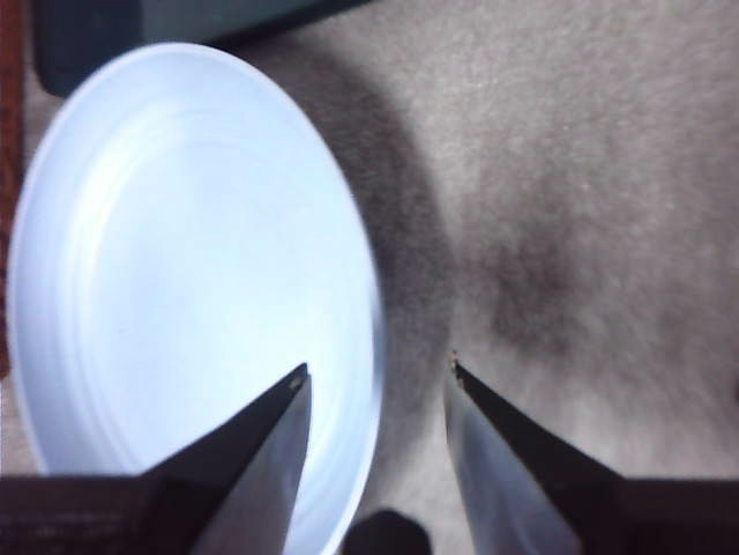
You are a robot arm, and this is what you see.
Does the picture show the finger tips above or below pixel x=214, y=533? In the picture, the finger tips are above pixel x=214, y=533.
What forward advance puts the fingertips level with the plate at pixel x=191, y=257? Something like 0.095 meters.
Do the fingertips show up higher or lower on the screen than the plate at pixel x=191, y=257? The fingertips are lower in the picture.
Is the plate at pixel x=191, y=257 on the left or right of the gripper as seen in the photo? I'm going with left.
